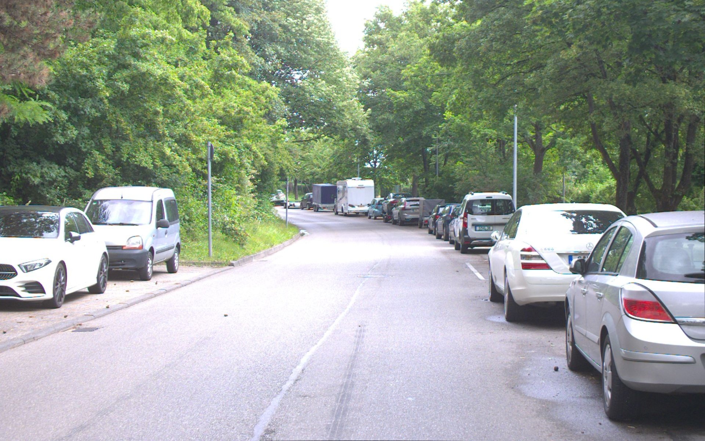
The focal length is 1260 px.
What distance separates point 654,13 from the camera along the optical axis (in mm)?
20263

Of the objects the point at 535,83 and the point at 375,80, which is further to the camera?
the point at 375,80

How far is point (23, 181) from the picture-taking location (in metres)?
29.4

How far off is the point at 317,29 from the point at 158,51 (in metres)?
33.0

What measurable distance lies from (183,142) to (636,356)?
24471 millimetres

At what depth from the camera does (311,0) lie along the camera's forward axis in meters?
65.6

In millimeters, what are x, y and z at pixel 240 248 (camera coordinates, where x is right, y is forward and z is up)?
(-2865, 32831, -843)

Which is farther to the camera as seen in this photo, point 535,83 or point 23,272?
point 535,83

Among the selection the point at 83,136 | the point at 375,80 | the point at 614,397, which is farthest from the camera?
the point at 375,80

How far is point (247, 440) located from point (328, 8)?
59.9 meters

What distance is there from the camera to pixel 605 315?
351 inches

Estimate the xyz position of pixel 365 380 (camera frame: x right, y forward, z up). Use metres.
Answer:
(0.13, 10.82, -1.41)

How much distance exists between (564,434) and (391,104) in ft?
226

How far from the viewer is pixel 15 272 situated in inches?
676

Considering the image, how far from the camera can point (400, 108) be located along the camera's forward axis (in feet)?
255

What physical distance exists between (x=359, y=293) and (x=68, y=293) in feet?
16.9

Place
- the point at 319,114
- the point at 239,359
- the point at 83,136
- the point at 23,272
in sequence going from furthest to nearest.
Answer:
1. the point at 319,114
2. the point at 83,136
3. the point at 23,272
4. the point at 239,359

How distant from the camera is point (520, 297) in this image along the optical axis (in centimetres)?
1586

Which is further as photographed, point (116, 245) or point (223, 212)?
point (223, 212)

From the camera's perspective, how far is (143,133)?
1210 inches

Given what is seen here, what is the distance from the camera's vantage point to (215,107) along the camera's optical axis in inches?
1478

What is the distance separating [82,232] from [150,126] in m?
18.1

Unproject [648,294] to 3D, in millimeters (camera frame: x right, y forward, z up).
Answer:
(2005, 8446, -521)
